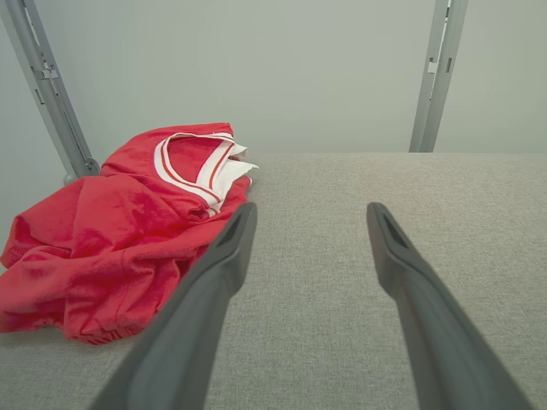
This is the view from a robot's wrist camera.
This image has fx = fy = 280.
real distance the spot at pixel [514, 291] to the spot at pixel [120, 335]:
32.3 cm
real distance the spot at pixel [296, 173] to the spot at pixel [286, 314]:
23.8 cm
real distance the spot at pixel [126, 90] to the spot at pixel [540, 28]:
105.7 cm
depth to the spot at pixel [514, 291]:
21.7 cm
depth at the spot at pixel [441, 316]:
6.0 cm
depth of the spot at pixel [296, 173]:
42.0 cm
